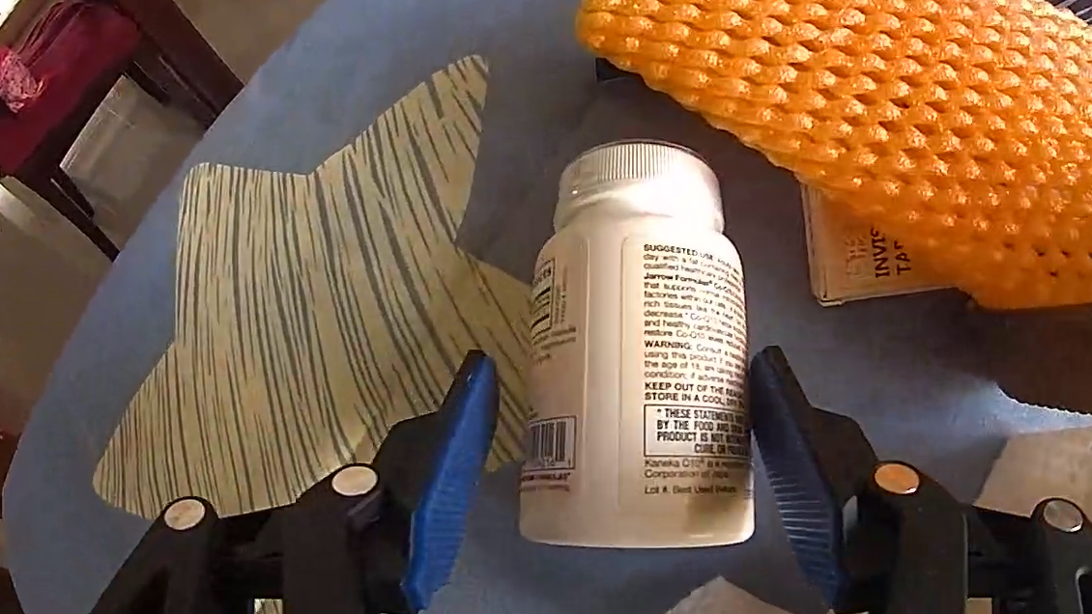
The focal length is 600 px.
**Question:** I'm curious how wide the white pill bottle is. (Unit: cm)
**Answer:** 4.3 centimeters

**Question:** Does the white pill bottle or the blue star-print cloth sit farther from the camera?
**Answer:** The blue star-print cloth

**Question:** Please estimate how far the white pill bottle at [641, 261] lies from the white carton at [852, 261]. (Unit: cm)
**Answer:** 5.8 centimeters

